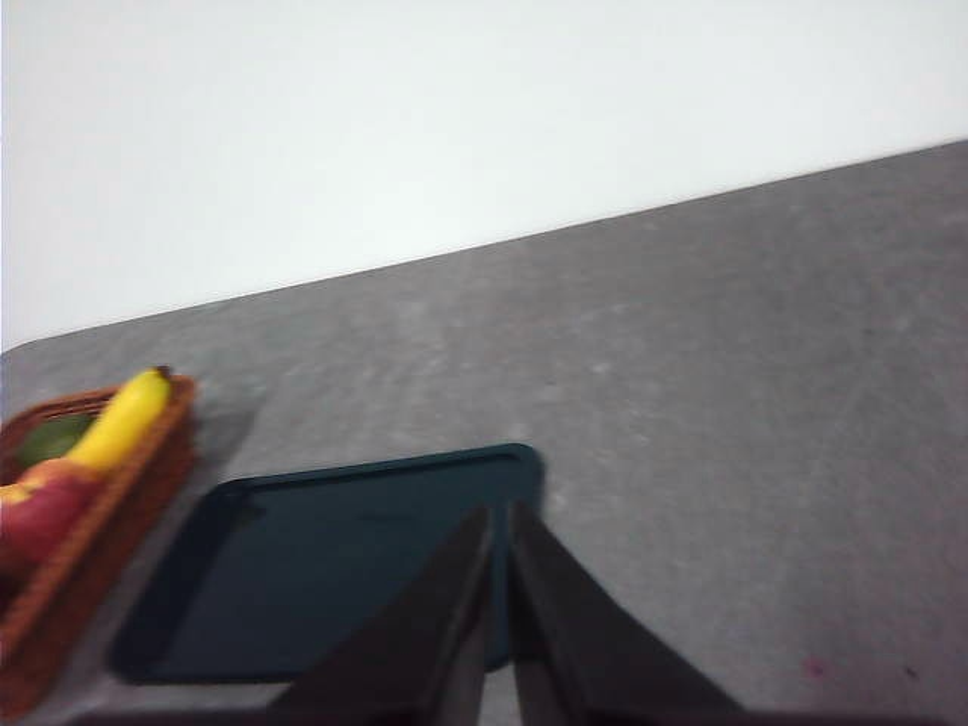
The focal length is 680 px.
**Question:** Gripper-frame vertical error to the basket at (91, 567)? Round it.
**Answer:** down 22 cm

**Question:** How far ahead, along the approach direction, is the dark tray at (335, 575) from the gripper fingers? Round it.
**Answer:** 24 cm

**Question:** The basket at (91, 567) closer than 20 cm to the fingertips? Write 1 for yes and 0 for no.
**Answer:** 0

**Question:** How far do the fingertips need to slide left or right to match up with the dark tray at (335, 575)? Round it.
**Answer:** left 10 cm

